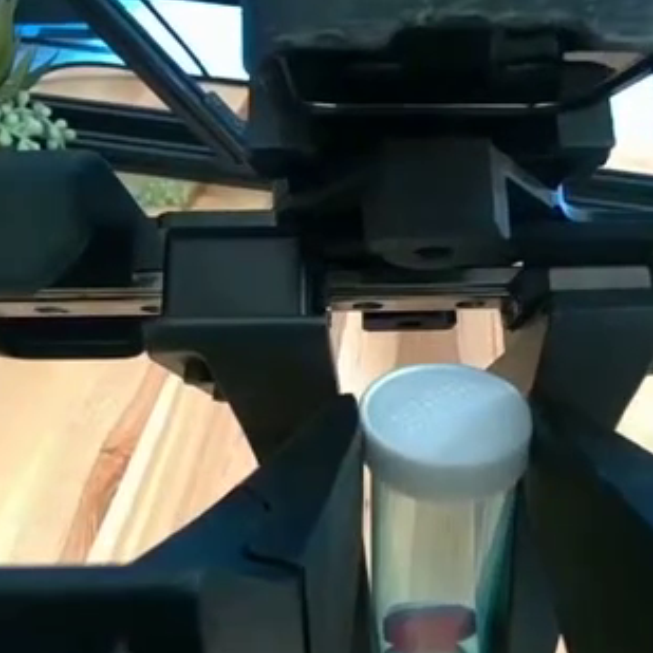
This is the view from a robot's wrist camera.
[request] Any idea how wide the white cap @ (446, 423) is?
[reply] Roughly 2.3 centimeters.
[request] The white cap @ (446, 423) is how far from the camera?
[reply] Roughly 9.6 centimeters.
